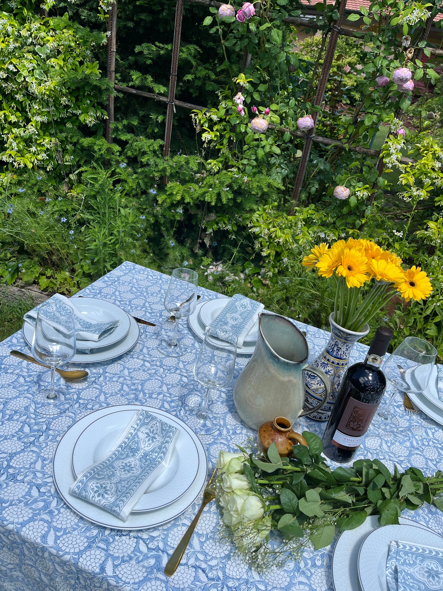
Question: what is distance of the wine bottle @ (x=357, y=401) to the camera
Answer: 45.8 inches

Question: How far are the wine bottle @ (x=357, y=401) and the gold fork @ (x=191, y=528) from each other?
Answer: 14.8 inches

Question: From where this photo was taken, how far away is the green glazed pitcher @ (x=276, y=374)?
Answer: 46.9 inches

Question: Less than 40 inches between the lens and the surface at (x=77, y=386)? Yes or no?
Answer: no

